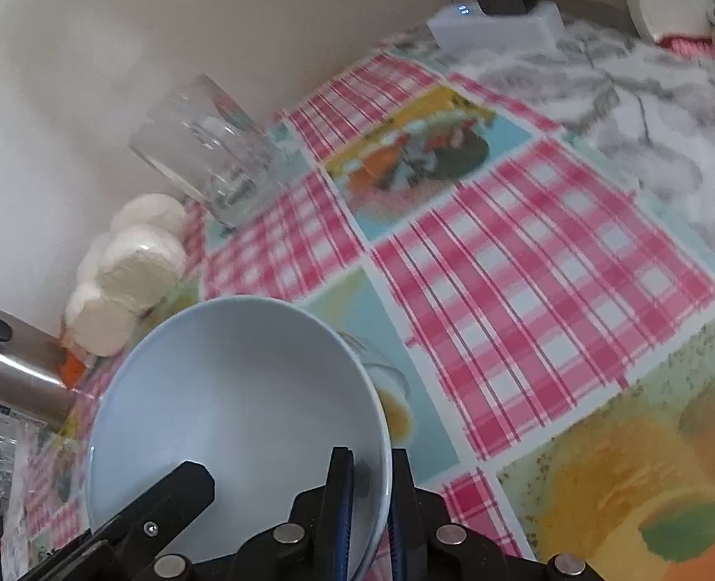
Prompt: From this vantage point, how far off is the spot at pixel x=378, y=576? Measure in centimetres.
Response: approx. 11.8 centimetres

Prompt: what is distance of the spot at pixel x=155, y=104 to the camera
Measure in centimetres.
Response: approx. 38.2 centimetres

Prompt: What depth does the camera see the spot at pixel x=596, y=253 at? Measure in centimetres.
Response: approx. 14.0 centimetres

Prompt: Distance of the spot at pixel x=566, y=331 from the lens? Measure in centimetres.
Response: approx. 13.2 centimetres

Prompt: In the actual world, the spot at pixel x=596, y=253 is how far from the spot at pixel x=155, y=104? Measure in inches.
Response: approx. 18.4 inches

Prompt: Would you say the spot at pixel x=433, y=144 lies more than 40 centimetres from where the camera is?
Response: nope

